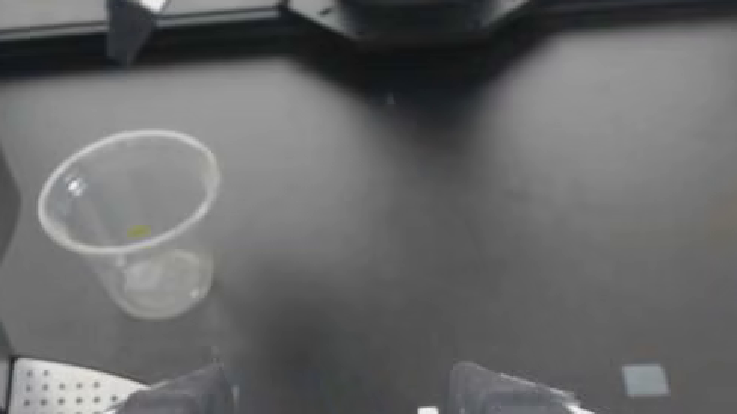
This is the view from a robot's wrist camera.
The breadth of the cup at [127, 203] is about 8 centimetres.
